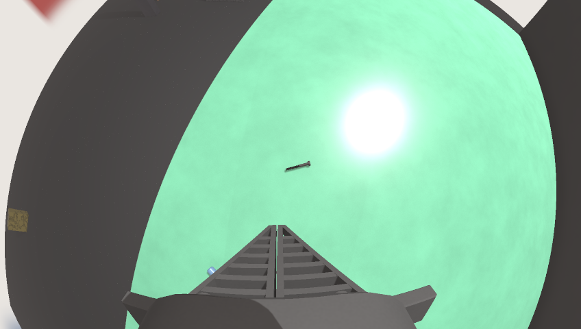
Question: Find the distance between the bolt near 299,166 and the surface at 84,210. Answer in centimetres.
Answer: 186.4 cm

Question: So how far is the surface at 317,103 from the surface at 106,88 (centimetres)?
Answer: 214.4 cm

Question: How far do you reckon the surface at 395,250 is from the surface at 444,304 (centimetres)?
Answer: 11.6 cm

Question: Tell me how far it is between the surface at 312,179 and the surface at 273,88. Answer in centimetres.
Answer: 12.1 cm

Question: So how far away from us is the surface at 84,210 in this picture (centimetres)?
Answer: 106.7 cm

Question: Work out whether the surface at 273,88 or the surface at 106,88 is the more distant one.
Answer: the surface at 106,88

